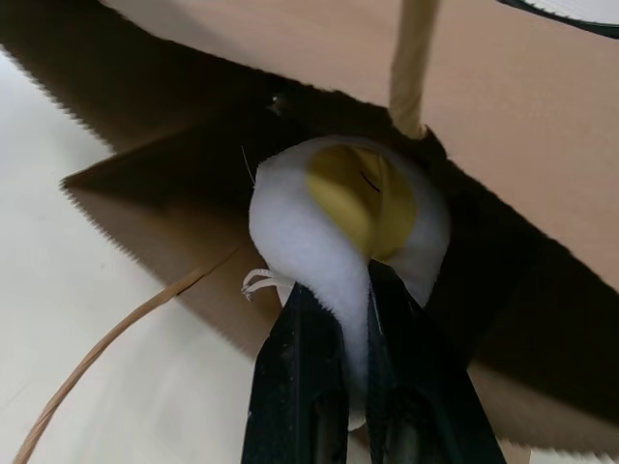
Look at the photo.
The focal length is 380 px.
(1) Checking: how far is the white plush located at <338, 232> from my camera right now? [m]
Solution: 0.076 m
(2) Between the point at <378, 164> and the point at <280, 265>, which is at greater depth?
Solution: The point at <378, 164>
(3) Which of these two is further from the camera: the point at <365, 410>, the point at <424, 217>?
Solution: The point at <424, 217>
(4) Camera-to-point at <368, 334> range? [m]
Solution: 0.068 m
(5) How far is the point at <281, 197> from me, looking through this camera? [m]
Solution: 0.079 m
